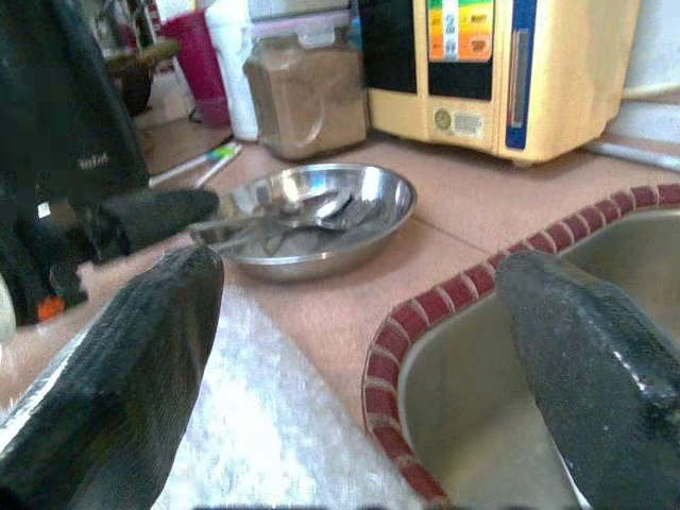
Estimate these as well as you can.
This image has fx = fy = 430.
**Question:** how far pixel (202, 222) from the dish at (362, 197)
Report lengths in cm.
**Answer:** ~13.0 centimetres.

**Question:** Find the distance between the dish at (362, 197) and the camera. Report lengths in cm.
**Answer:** ~34.9 centimetres.

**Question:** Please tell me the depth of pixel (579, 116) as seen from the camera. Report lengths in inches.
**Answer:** ~13.3 inches.

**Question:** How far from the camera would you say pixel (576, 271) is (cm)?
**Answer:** ~8.1 centimetres.

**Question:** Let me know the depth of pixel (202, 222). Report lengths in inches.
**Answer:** ~11.6 inches.

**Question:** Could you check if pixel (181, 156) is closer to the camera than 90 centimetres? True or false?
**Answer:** True.

